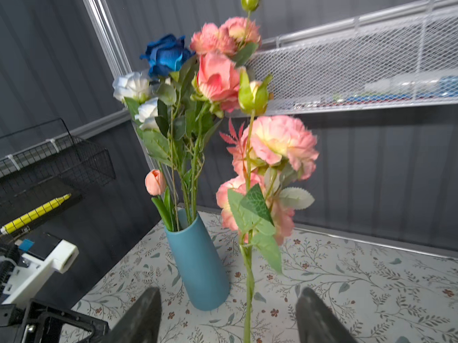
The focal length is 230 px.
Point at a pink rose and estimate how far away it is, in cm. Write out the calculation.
Pixel: (212, 39)
Opposite edges: (191, 38), (234, 39)
Size in the image = √((234 − 191)² + (39 − 38)²) = 43 px
Actual size ≈ 6.2 cm
Distance from the camera = focal length × actual size / size in the image = 230 × 6.2 / 43 = 33.2 cm
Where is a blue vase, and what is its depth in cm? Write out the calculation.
Pixel: (199, 263)
Opposite edges: (179, 272), (218, 256)
Size in the image = √((218 − 179)² + (272 − 256)²) = 42 px
Actual size ≈ 8.5 cm
Distance from the camera = focal length × actual size / size in the image = 230 × 8.5 / 42 = 46.5 cm
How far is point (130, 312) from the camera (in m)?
0.08
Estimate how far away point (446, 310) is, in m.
0.41
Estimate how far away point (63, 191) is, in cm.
51.7
